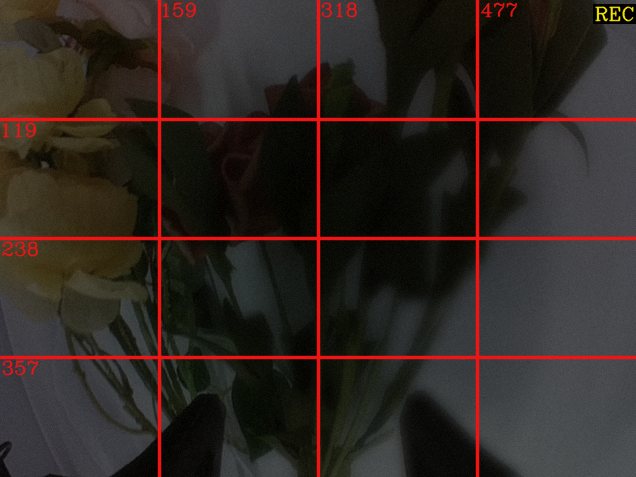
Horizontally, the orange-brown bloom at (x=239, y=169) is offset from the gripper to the left.
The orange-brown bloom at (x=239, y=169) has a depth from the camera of 96 mm.
